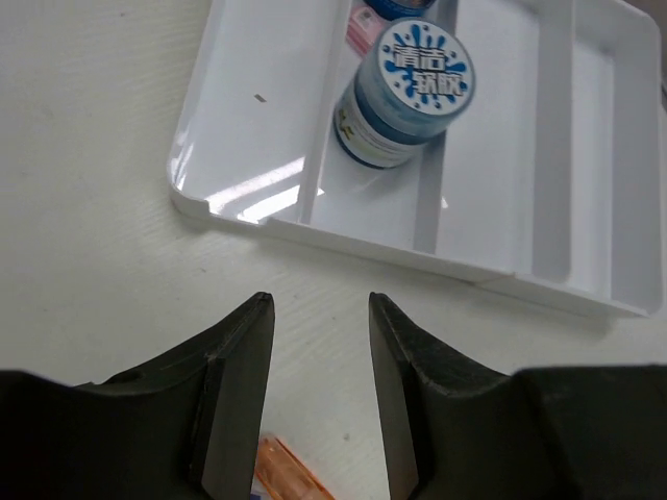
[request] In the photo, is the white compartmented tray at 534,205 further right or further left than the round jar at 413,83?
[reply] right
[request] Is the round jar too wide to fit between gripper fingers opened all the way to 30 mm?
[reply] yes
[request] Using the white compartmented tray at 534,205 as the baseline, is the round jar closer to the camera or farther from it?
[reply] closer
[request] In the picture, does the path from the white compartmented tray at 534,205 to the round jar go down or up?
[reply] up
